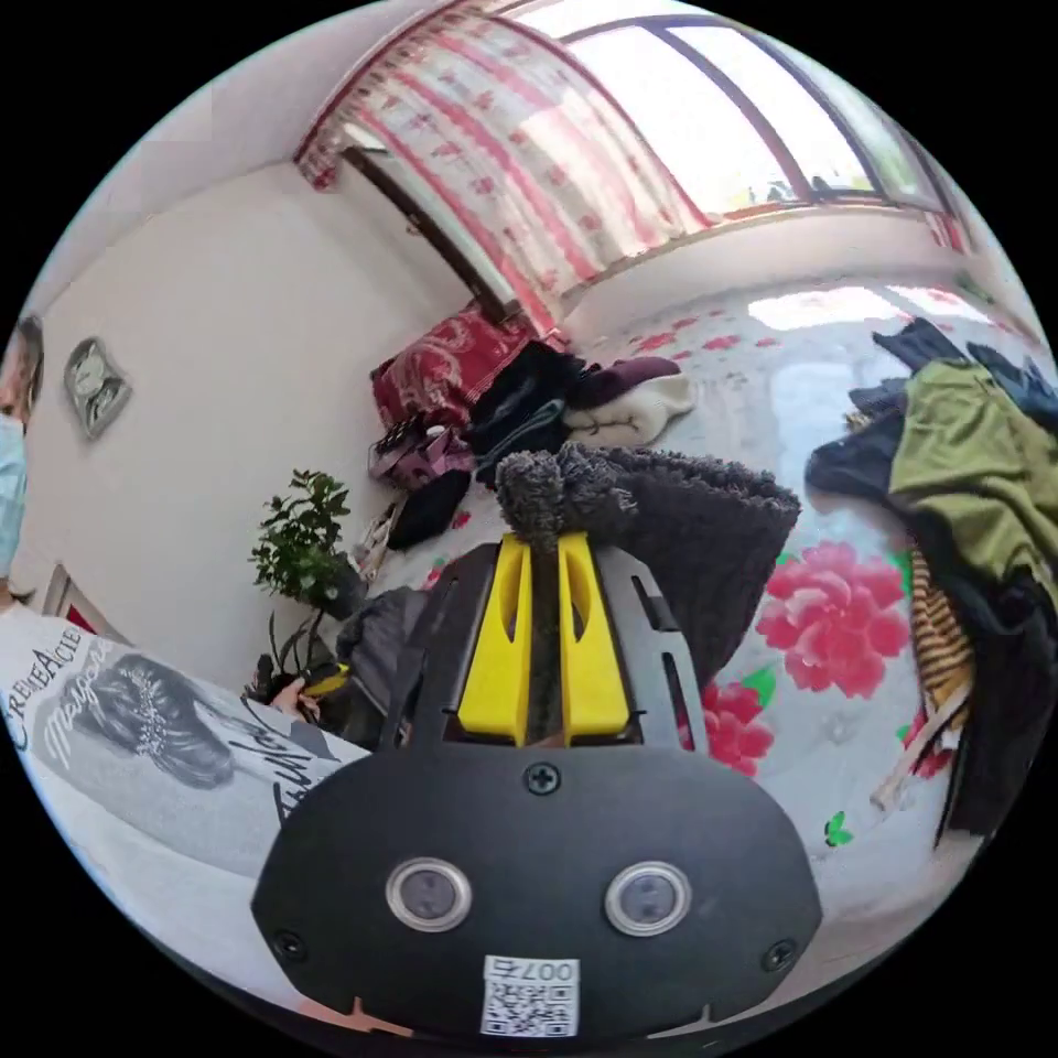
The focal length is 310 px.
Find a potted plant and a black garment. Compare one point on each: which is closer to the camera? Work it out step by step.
Potted plant: pixel (295, 556), depth ≈ 78.4 cm
Black garment: pixel (428, 513), depth ≈ 109.9 cm
Comparison: 78.4 < 109.9
Closer: potted plant
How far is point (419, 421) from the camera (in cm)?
140.5
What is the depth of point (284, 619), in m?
1.177
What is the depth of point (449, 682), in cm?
6.7
